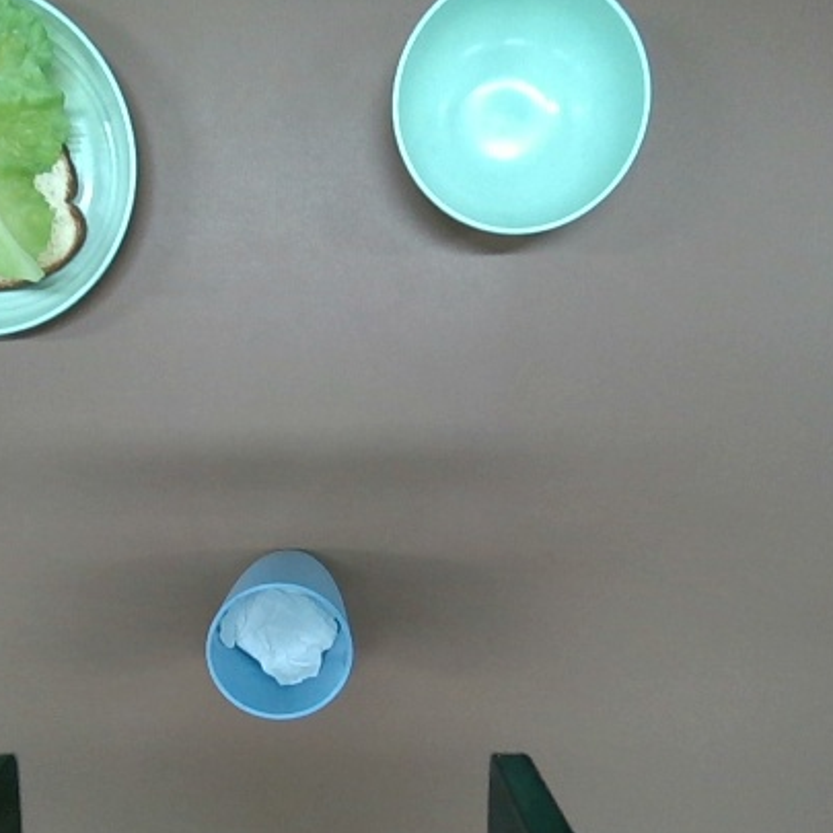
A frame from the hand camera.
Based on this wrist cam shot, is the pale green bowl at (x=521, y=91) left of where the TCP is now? No
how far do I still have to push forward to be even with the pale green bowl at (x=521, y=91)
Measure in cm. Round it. Something like 31 cm.
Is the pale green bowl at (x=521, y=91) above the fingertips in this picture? Yes.
